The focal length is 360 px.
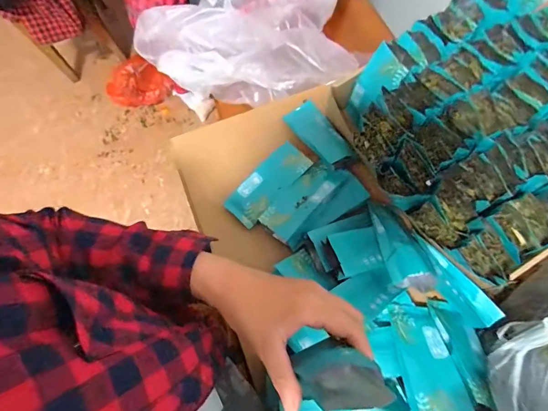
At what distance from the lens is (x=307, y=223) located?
482 millimetres

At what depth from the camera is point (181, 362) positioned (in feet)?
0.881

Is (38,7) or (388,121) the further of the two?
(38,7)

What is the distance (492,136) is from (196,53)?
49.1 centimetres

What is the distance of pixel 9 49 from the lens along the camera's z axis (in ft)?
4.447

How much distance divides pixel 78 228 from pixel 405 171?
0.353m

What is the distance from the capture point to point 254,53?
0.591m

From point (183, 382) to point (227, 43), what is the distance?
1.733 feet

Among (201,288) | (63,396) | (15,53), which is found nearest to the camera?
(63,396)

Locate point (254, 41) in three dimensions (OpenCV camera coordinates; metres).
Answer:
(-0.032, -0.269, 0.595)

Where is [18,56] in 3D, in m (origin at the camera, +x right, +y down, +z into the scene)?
(-0.965, -0.565, 1.374)

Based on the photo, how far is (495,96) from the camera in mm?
420

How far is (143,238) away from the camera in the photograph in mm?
350

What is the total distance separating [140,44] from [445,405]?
0.727 meters

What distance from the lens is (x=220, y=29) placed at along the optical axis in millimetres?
604

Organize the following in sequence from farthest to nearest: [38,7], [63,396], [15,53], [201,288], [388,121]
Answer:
[15,53] > [38,7] > [388,121] > [201,288] > [63,396]

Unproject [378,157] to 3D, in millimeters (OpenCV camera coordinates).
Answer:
(117, -53, 407)

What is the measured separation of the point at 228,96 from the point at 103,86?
79.6cm

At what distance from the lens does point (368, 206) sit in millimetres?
494

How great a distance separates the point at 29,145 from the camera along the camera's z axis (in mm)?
1365

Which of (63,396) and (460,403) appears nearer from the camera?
(63,396)

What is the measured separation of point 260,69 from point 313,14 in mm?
173

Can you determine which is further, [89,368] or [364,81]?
[364,81]
